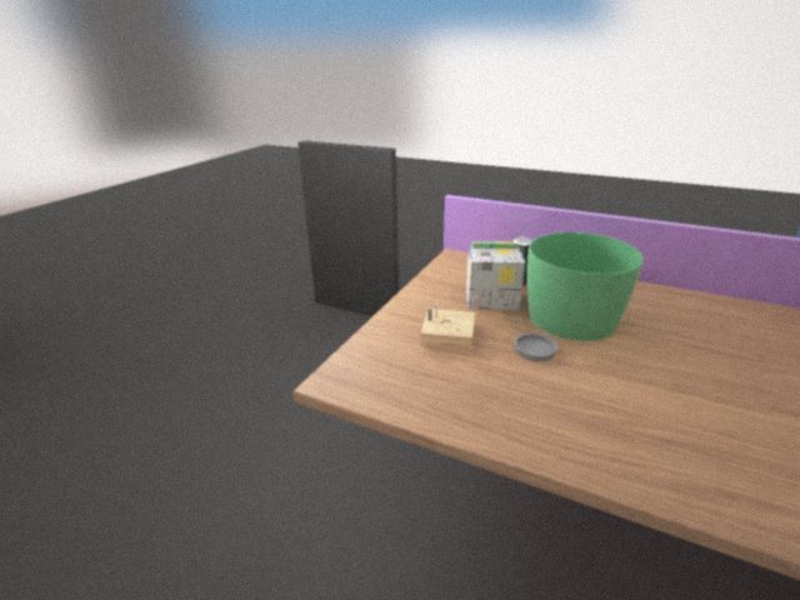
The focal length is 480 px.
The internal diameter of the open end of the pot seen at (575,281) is 0.25m.
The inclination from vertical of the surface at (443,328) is 86 deg.
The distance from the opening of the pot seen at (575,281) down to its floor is 0.18m.
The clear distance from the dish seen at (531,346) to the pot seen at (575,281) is 0.03m.
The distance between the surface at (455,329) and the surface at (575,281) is 0.28m.
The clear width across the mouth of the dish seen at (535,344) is 0.09m.
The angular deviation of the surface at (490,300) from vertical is 0 deg.
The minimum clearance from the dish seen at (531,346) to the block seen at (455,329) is 0.10m.
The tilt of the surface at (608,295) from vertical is 4 deg.
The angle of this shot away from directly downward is 62 deg.
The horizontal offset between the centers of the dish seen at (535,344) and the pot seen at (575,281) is 0.19m.
